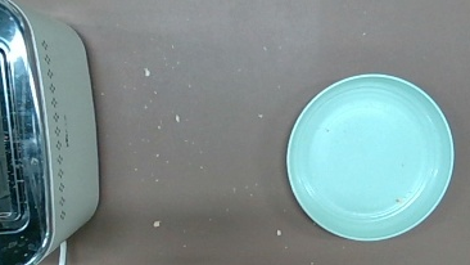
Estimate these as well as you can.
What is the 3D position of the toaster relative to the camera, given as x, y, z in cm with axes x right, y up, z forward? -18.9, 6.9, 41.5
